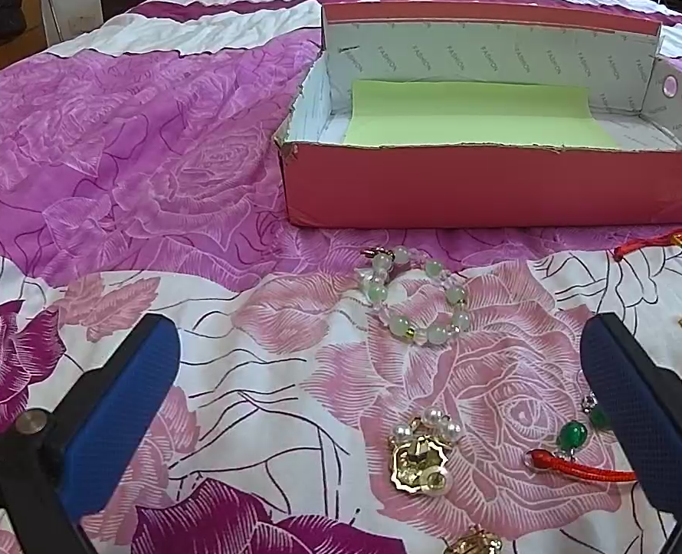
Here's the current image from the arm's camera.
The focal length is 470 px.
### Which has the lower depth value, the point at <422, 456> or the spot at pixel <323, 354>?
Closer: the point at <422, 456>

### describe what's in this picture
Two blue-padded gripper fingers reach over a floral sheet with a beaded bracelet, gold trinkets and a red cord with green beads, with an open box behind them.

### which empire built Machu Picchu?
the Inca Empire

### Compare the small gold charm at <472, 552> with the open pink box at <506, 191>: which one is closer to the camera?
Looks like the small gold charm.

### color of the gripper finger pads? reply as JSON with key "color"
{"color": "blue"}

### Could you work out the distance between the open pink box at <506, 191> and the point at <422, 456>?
Around 12.8 cm.

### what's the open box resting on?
a floral bed cover

